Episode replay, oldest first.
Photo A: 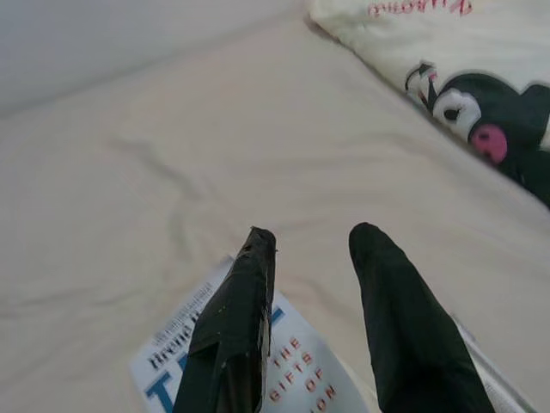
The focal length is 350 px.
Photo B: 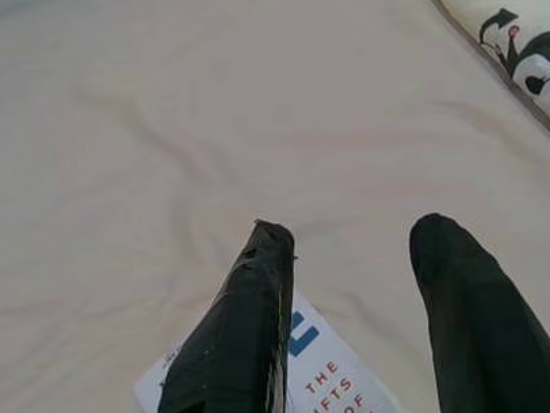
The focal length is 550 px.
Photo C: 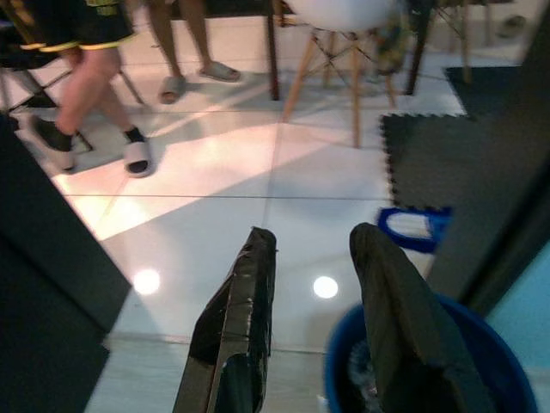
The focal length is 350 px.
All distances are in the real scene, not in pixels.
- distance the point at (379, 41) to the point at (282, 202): 61 centimeters.
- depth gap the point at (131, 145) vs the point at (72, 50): 29 centimeters.
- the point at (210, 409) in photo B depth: 6 centimeters.
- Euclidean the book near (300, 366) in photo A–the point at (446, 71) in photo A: 37 centimeters.
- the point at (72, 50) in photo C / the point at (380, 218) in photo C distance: 102 centimeters.
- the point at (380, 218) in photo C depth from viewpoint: 106 centimeters.
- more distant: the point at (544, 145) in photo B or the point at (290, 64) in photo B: The point at (290, 64) in photo B.
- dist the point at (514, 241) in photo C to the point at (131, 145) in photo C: 122 centimeters.
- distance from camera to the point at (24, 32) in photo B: 81 centimeters.
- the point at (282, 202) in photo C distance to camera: 114 centimeters.
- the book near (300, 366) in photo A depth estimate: 25 centimeters.
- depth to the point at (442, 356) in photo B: 8 centimeters.
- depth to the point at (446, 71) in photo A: 41 centimeters.
